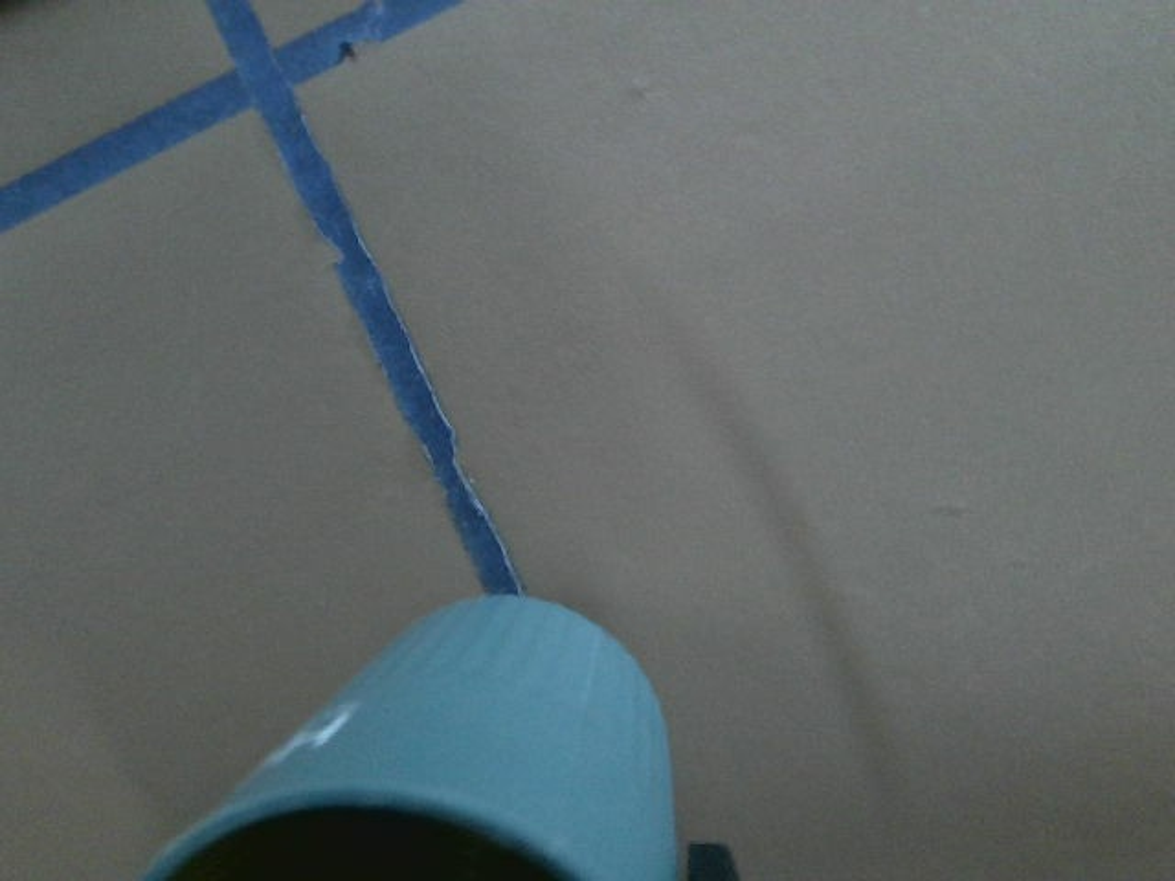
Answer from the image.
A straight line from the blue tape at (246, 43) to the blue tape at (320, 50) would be 18 mm long.
